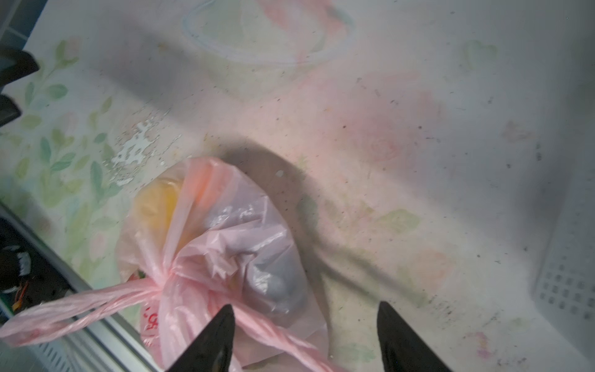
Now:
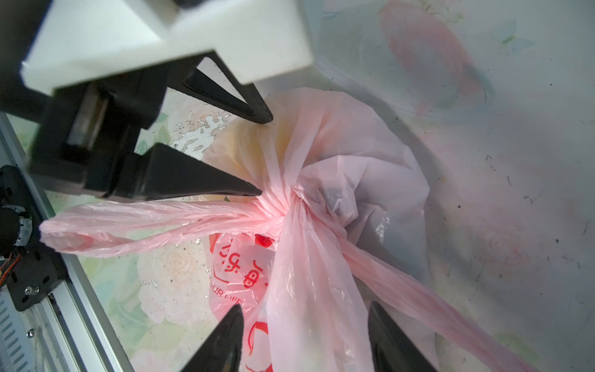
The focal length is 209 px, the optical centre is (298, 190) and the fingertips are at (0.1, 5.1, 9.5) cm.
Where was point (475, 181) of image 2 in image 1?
[352, 102]
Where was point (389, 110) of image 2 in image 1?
[275, 68]
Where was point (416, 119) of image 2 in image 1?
[298, 68]
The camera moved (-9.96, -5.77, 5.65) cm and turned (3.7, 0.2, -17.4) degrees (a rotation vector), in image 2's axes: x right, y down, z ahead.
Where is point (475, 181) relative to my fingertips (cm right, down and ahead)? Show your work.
In image 1: (352, 102)
Lens distortion: small
Corrected for the turn = (352, 102) rotated by (-3.7, -0.2, 17.4) degrees = (371, 137)
Disparity in x = 371 - 475 = -104 px
Pixels from centre = 371 - 298 = 73 px
Depth = (focal length * move right - pixels from centre * move ahead) / disparity = (209 * (-9.96) - 73 * 5.65) / (-104) = (-2081.64 - 412.45) / (-104) = -2494.09 / (-104) = 24.0 cm
Right of the camera = (x - centre x) * depth / focal length = (475 - 298) * 24.0 / 209 = 20.3 cm
Down from the camera = (y - centre y) * depth / focal length = (181 - 190) * 24.0 / 209 = -1.0 cm
Offset = (right, down, depth) - fingertips = (20.3, -1.0, 24.0) - (0.1, 5.1, 9.5) = (20.2, -6.1, 14.5) cm
If I closed now, would that point be between the fingertips? no
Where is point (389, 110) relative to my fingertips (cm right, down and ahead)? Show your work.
In image 1: (275, 68)
Lens distortion: small
Corrected for the turn = (275, 68) rotated by (-3.7, -0.2, 17.4) degrees = (309, 84)
Disparity in x = 309 - 389 = -80 px
Pixels from centre = 309 - 298 = 11 px
Depth = (focal length * move right - pixels from centre * move ahead) / disparity = (209 * (-9.96) - 11 * 5.65) / (-80) = (-2081.64 - 62.15) / (-80) = -2143.79 / (-80) = 26.8 cm
Right of the camera: about 11.6 cm
Down from the camera: about -9.6 cm
Offset = (right, down, depth) - fingertips = (11.6, -9.6, 26.8) - (0.1, 5.1, 9.5) = (11.5, -14.7, 17.3) cm
If I closed now, would that point be between the fingertips? no
